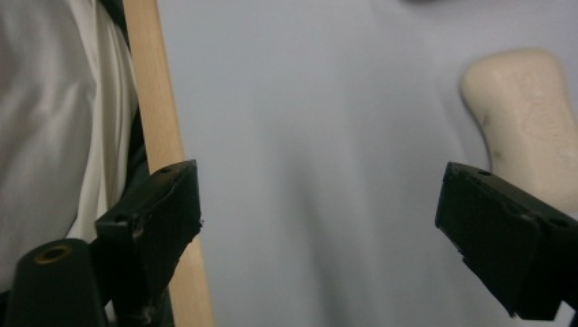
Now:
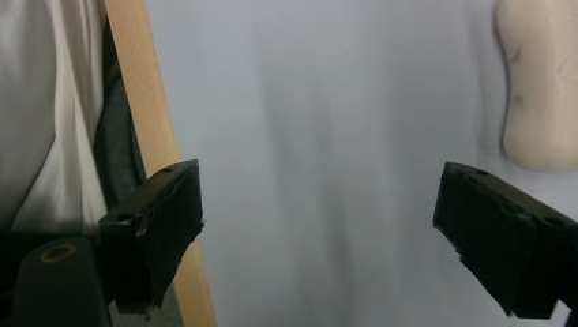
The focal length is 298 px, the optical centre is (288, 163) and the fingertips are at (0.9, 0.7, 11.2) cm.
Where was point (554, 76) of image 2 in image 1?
[520, 133]
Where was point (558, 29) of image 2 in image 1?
[512, 97]
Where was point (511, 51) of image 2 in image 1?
[481, 116]
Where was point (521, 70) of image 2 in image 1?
[492, 130]
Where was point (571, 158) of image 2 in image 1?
[557, 200]
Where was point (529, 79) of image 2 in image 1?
[501, 137]
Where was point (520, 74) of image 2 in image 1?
[492, 133]
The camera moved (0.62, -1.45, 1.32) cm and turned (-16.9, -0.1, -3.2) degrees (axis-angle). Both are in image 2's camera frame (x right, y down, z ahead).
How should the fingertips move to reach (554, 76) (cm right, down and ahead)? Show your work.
Match in image 1: (520, 133)
Lens distortion: small
Corrected for the turn = (520, 133) rotated by (16.9, 0.1, 3.2) degrees = (541, 53)
Disparity in y = 53 - 76 = -23 px
Pixels from centre = 53 - 163 = -110 px
Depth = (focal length · move down - pixels from centre · move ahead) / disparity = (298 · (-1.45) - (-110) · 1.32) / (-23) = (-432.1 - (-145.2)) / (-23) = -286.9 / (-23) = 12.5 cm
Right of the camera ≈ 11.3 cm
Down from the camera ≈ -3.7 cm
Offset = (right, down, depth) - fingertips = (11.3, -3.7, 12.5) - (0.9, 0.7, 11.2) = (10.4, -4.4, 1.3) cm
Between the fingers? no
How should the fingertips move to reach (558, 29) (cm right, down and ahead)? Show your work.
Match in image 1: (512, 97)
Lens distortion: small
Corrected for the turn = (512, 97) rotated by (16.9, 0.1, 3.2) degrees = (545, 10)
Disparity in y = 10 - 29 = -19 px
Pixels from centre = 10 - 163 = -153 px
Depth = (focal length · move down - pixels from centre · move ahead) / disparity = (298 · (-1.45) - (-153) · 1.32) / (-19) = (-432.1 - (-201.96)) / (-19) = -230.14 / (-19) = 12.1 cm
Right of the camera = (x - centre x) · depth / focal length = (558 - 288) · 12.1 / 298 = 11.0 cm
Down from the camera = (y - centre y) · depth / focal length = (29 - 163) · 12.1 / 298 = -5.4 cm
Offset = (right, down, depth) - fingertips = (11.0, -5.4, 12.1) - (0.9, 0.7, 11.2) = (10.1, -6.1, 0.9) cm
Between the fingers? no
